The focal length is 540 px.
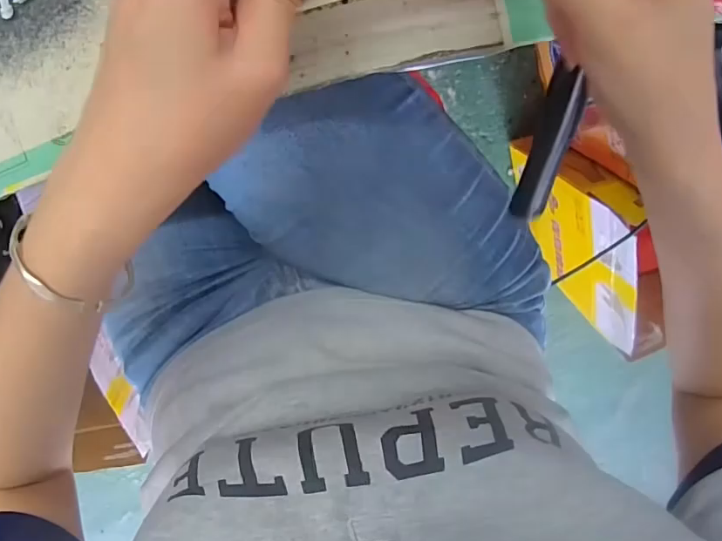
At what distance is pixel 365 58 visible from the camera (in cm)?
23.6

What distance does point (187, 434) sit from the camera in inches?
12.18

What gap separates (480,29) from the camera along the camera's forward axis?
0.776 feet

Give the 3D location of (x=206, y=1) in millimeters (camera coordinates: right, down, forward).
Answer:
(-41, -76, 133)

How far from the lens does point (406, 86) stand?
1.020ft

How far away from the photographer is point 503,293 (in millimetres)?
364

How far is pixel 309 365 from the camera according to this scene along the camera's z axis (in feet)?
0.99

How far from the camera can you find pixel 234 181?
0.31 metres

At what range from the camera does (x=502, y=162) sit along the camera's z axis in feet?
3.20

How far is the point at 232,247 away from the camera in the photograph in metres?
0.39
